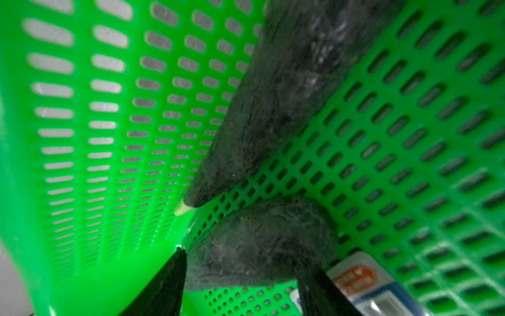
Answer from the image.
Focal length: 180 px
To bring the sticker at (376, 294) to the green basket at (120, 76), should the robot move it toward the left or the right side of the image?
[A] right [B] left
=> [B]
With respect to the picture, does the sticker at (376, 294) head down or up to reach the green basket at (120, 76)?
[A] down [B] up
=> [B]
